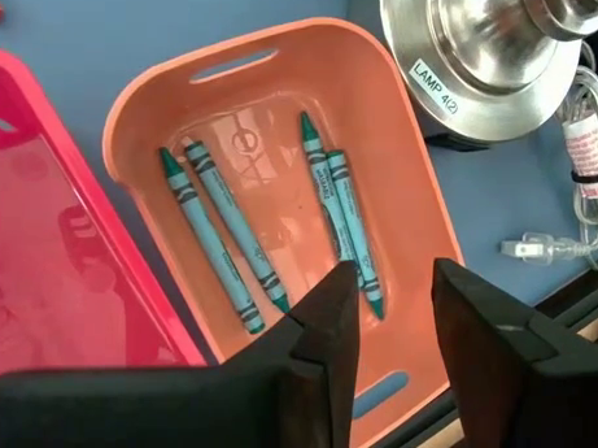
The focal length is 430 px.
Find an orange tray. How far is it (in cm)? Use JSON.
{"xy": [263, 188], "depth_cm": 19.8}
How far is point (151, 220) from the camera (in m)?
0.146
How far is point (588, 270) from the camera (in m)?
0.298
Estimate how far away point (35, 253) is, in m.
0.165
